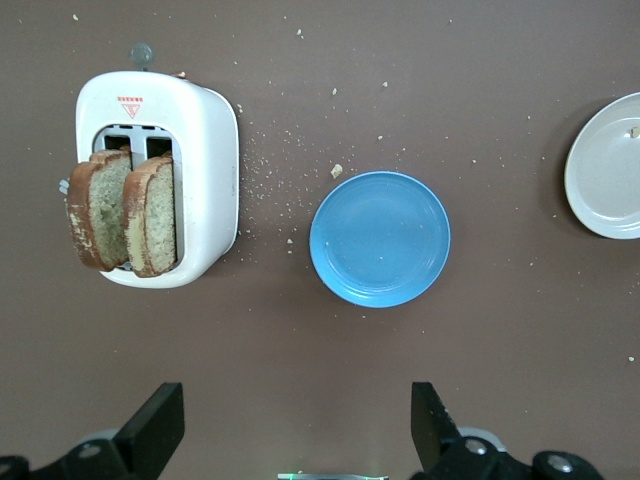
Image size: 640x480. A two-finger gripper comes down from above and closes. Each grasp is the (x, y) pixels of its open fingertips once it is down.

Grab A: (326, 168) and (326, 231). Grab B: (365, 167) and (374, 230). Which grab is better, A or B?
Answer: B

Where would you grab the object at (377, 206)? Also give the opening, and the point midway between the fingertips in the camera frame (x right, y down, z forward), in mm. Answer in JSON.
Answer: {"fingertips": [[381, 230], [382, 167]], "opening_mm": 90, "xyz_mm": [83, -64, 549]}

